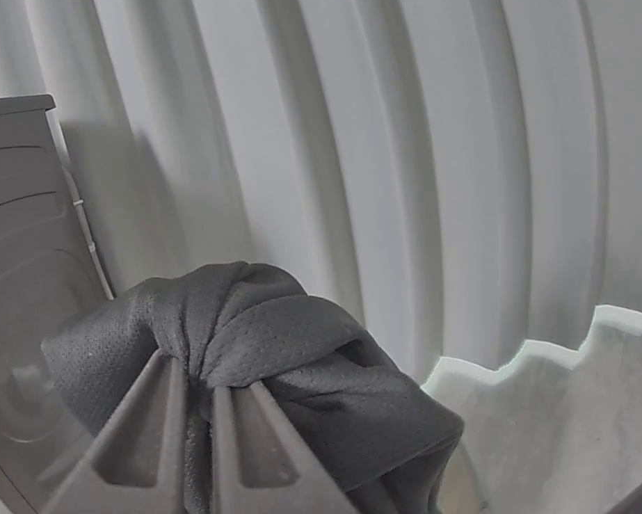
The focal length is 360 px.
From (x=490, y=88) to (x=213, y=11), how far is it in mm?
543

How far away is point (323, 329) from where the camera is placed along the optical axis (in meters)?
0.094

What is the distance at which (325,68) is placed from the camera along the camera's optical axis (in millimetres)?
639

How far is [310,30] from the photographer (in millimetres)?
607

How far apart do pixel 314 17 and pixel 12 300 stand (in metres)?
0.710

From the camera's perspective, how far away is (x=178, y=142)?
64.4 centimetres

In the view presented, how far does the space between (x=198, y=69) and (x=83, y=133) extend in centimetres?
29.1

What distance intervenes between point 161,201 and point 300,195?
0.996ft

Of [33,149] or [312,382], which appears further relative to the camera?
[33,149]

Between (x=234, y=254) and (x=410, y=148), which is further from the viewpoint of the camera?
(x=234, y=254)

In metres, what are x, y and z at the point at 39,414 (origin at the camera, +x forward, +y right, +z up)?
(0.435, -0.390, -0.270)

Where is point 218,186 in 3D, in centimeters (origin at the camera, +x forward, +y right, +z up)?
(72.9, -20.9, 14.3)

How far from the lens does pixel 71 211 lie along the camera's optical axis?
542mm

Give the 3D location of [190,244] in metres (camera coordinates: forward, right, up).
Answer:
(0.727, -0.267, 0.019)

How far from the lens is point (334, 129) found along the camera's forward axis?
27.49 inches

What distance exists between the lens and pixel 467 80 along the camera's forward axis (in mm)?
624

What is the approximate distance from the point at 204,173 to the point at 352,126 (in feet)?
1.023

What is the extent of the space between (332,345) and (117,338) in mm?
59

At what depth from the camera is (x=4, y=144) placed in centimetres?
38.1

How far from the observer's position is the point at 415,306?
800 mm

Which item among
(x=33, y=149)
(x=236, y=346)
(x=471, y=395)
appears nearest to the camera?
(x=236, y=346)

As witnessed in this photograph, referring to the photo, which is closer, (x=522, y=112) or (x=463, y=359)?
(x=522, y=112)

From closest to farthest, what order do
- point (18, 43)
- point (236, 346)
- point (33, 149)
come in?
point (236, 346), point (33, 149), point (18, 43)
